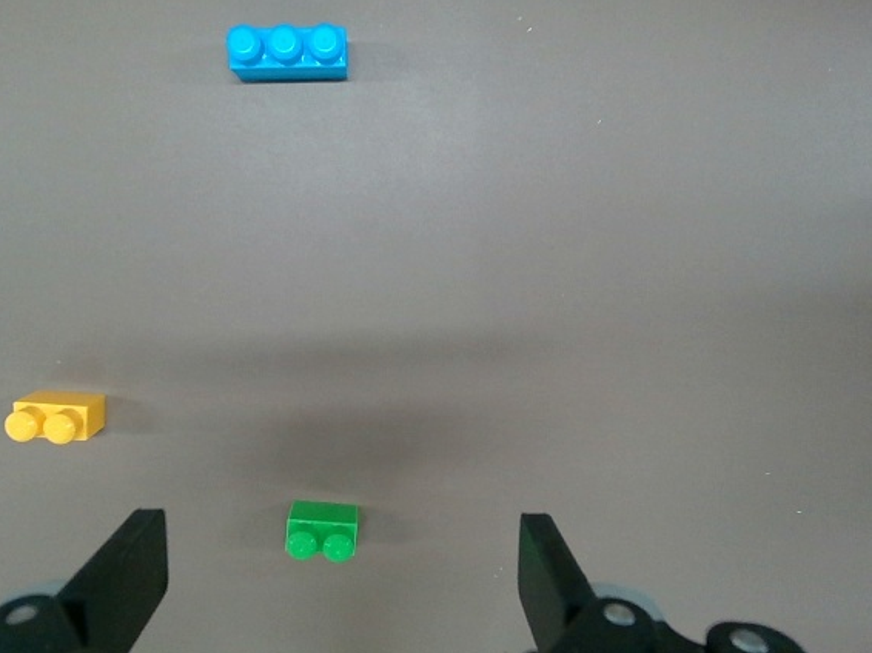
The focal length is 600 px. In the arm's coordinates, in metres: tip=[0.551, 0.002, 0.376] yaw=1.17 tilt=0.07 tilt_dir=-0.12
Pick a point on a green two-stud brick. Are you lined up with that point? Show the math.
Green two-stud brick: at (319, 527)
Spot straight below the gripper: (363, 302)
Offset right in the picture ≈ -0.044 m
Offset up in the picture ≈ -0.196 m
Picture right, in the arm's axes = (cos(yaw), sin(yaw)) = (cos(1.17), sin(1.17)) = (0.390, 0.921)
Picture up, in the arm's axes = (-sin(yaw), cos(yaw)) = (-0.921, 0.390)
Move = offset right * picture right + offset up * picture up = -0.044 * (0.390, 0.921) + (-0.196) * (-0.921, 0.390) = (0.163, -0.117) m
Goal = tip + move = (0.551, 0.002) + (0.163, -0.117) = (0.714, -0.115) m
Length of the move = sqrt(0.163^2 + (-0.117)^2) = 0.201 m
Lined up (within 0.02 m)? 0.201 >= 0.02, so no
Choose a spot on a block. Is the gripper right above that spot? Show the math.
Block: at (284, 53)
Spot straight below the gripper: (363, 302)
Offset right in the picture ≈ -0.055 m
Offset up in the picture ≈ 0.205 m
Picture right, in the arm's axes = (cos(yaw), sin(yaw)) = (cos(1.17), sin(1.17)) = (0.390, 0.921)
Picture up, in the arm's axes = (-sin(yaw), cos(yaw)) = (-0.921, 0.390)
Move = offset right * picture right + offset up * picture up = -0.055 * (0.390, 0.921) + 0.205 * (-0.921, 0.390) = (-0.210, 0.029) m
Goal = tip + move = (0.551, 0.002) + (-0.210, 0.029) = (0.341, 0.031) m
Length of the move = sqrt((-0.210)^2 + 0.029^2) = 0.212 m
Lined up (within 0.02 m)? 0.212 >= 0.02, so no
